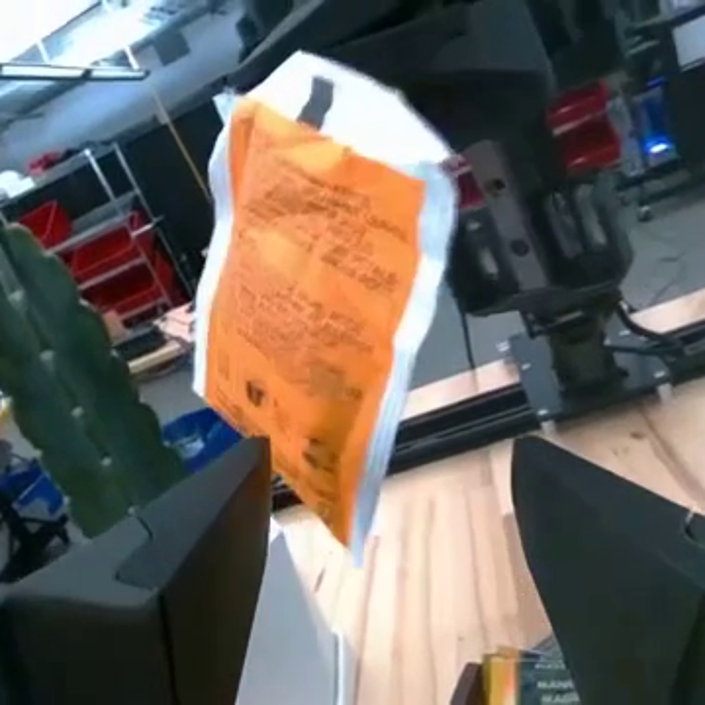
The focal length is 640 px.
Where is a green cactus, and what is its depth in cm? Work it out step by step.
Pixel: (59, 382)
Edge pixels: (1, 390), (107, 331)
Size in pixels = √((107 - 1)² + (390 - 331)²) = 121 px
Real size ≈ 5.9 cm
Depth = focal length × real size / size in pixels = 640 × 5.9 / 121 = 31.2 cm
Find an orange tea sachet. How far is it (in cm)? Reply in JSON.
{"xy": [316, 294], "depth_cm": 11.2}
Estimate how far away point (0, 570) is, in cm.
268.0
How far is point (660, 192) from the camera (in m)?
3.647
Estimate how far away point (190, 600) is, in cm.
6.6
